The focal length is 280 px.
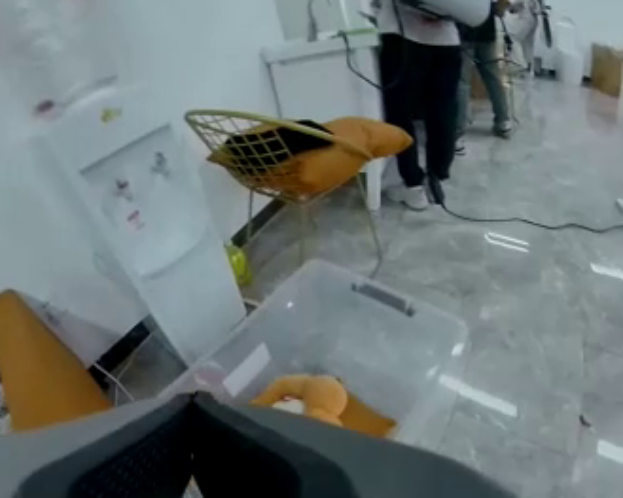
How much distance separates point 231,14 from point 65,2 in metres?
0.849

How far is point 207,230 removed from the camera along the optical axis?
29.35 inches

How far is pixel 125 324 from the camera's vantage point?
2.789ft

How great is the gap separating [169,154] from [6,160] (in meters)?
0.433

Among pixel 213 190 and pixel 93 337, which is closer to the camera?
pixel 93 337

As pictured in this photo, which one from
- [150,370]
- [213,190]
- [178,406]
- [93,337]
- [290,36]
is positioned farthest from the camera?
[290,36]

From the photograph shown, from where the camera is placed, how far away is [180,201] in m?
0.650

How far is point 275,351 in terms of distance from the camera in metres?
0.789

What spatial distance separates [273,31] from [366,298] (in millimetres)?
1302

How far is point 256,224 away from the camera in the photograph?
1.455 m

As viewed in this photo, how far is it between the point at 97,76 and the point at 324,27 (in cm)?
148.6

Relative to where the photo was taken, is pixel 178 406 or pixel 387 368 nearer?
pixel 178 406

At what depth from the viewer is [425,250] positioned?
49.75 inches

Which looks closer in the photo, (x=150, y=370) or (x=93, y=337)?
(x=93, y=337)

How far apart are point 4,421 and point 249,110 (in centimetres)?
137.9

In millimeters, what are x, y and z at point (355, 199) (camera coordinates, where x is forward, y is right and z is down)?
(1605, 237, -260)

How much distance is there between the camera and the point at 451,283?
1.119 metres

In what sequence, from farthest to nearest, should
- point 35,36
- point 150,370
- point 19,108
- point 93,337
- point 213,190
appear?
point 213,190 → point 150,370 → point 93,337 → point 19,108 → point 35,36

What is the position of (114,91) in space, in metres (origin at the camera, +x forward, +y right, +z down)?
(0.444, -0.371, -0.334)

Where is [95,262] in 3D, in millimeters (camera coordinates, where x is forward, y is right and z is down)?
(702, -646, 40)

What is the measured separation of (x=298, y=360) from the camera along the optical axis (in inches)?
35.02

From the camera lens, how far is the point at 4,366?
28.0cm

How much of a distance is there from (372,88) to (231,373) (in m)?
1.185
